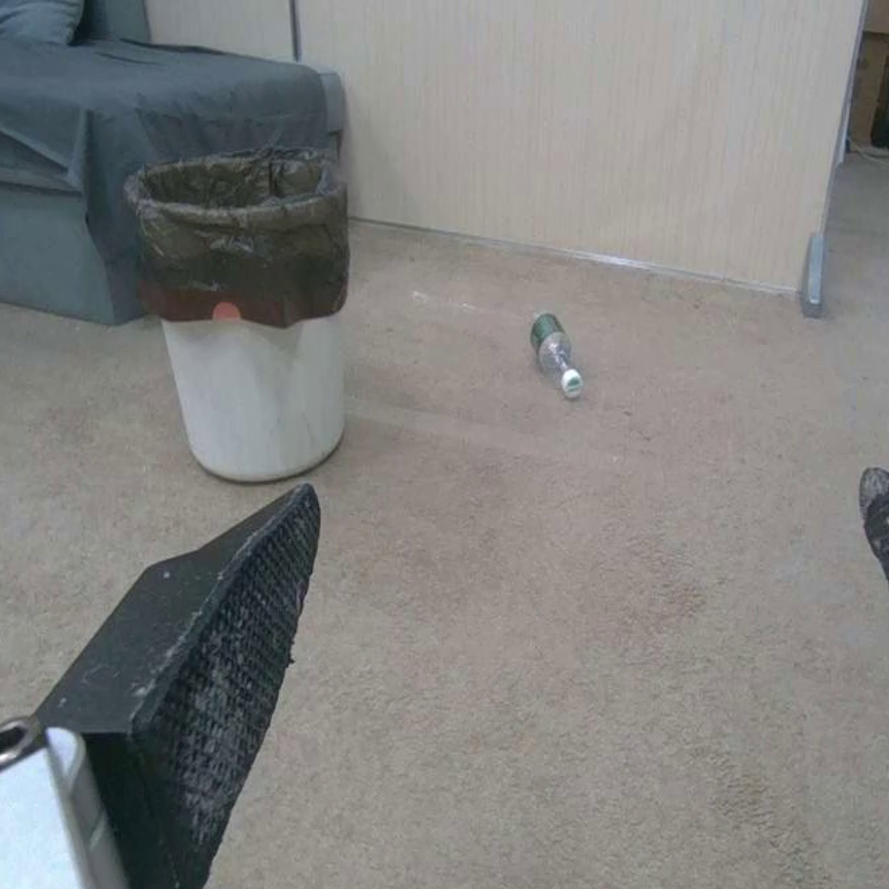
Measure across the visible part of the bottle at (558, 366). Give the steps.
Actual span ≈ 13.0 cm
Edges: (540, 314), (570, 398)
Span in the image = √((570 - 540)² + (398 - 314)²) = 89 px
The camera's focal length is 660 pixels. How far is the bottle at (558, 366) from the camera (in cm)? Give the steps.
Distance = focal length · actual span / span in the image = 660 · 13.0 / 89 = 96.4 cm
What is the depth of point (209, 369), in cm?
69.9
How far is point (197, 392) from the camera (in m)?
0.716
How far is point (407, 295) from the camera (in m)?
1.215
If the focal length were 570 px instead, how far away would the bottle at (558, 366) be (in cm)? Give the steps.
Distance = focal length · actual span / span in the image = 570 · 13.0 / 89 = 83.3 cm
